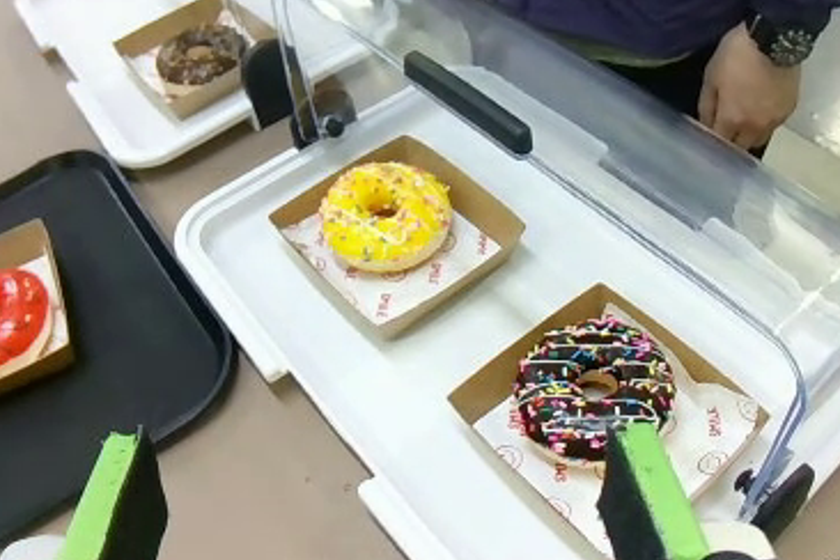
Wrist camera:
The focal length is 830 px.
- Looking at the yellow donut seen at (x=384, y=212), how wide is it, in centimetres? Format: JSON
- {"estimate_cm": 9.1}
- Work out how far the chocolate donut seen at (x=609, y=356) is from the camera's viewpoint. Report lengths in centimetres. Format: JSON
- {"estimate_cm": 47.1}
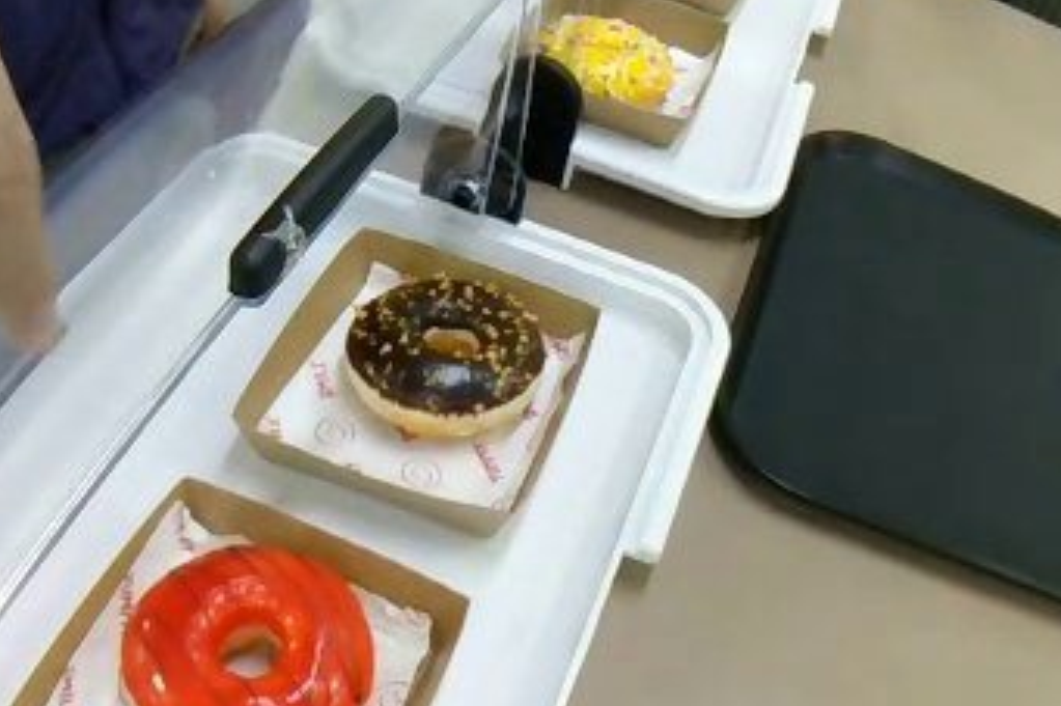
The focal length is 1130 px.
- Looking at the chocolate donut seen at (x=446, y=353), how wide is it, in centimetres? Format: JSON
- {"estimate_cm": 9.1}
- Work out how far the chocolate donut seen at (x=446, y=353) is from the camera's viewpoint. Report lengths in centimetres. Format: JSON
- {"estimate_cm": 51.9}
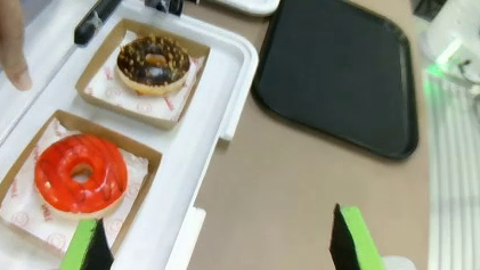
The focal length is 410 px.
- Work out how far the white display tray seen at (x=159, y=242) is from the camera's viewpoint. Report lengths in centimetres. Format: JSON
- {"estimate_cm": 39.6}
